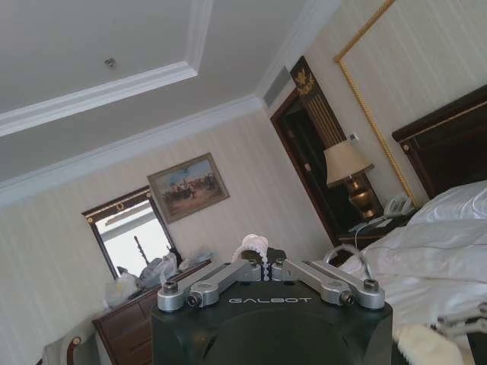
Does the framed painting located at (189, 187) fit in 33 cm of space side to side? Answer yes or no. no
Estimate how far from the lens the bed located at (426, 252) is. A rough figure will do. 128 cm
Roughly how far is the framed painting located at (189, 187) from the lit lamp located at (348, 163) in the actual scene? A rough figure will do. 189 cm
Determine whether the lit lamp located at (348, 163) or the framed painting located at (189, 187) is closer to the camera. the lit lamp
